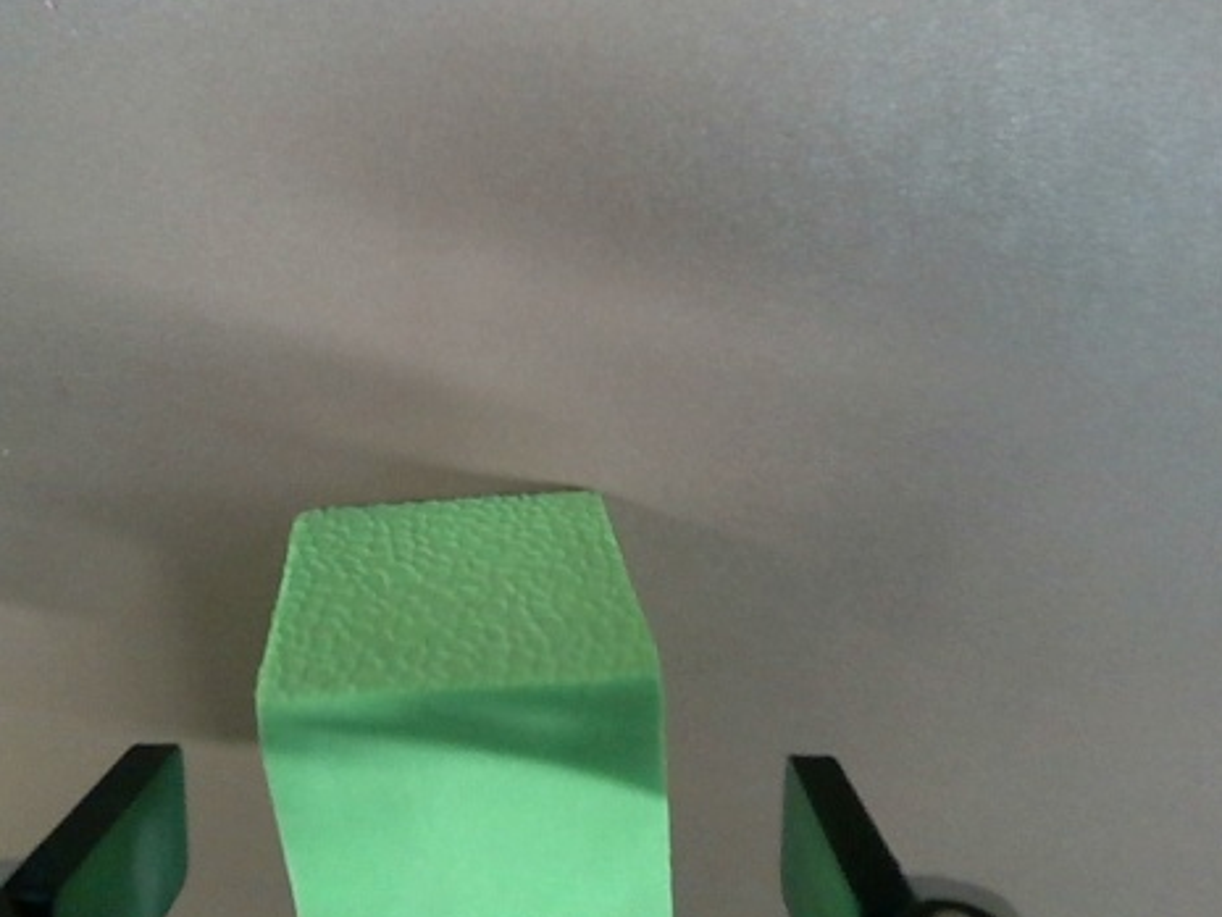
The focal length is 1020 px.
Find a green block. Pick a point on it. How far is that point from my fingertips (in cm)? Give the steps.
Where the fingertips would meet: at (485, 803), depth: about 16.4 cm
Green block: at (463, 697), depth: about 14.6 cm
Forward = object depth - fingertip depth = 14.6 - 16.4 = -1.8 cm
Right of the fingertips: about -0.2 cm
Down from the fingertips: about -2.2 cm
Distance = sqrt(forward^2 + right^2 + down^2) = sqrt((-1.8)^2 + (-0.2)^2 + (-2.2)^2) = 2.8 cm
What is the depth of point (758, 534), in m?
0.210
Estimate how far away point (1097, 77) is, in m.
0.179
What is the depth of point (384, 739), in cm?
14.6
